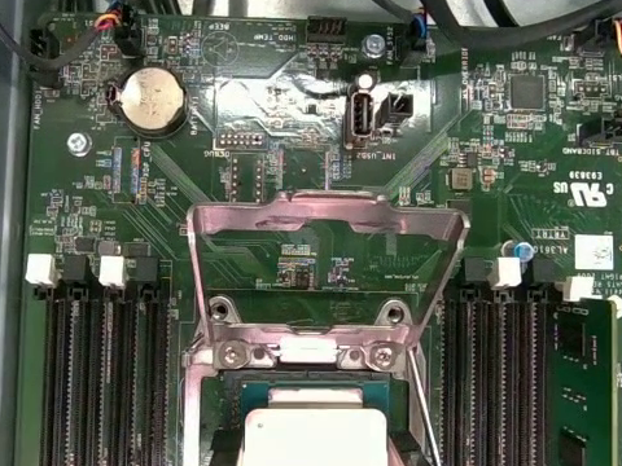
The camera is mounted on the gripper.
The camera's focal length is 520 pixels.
**Question:** Compute the depth of pixel (340, 184) in camera coordinates.
**Answer:** approximately 16.7 cm

**Question:** How far is pixel (211, 100) from me, looking through this camera?
**Answer:** approximately 16.5 cm

**Question:** Camera distance of pixel (204, 179)?
**Answer:** approximately 16.3 cm

**Question:** Given 40 cm, is pixel (22, 17) nearer the camera than that?
**Answer:** yes

**Question:** Tell me whether pixel (592, 313) is closer to the camera than pixel (604, 110).
**Answer:** yes

**Question:** Looking at this photo, what's the depth of pixel (516, 461)?
**Answer:** approximately 16.3 cm

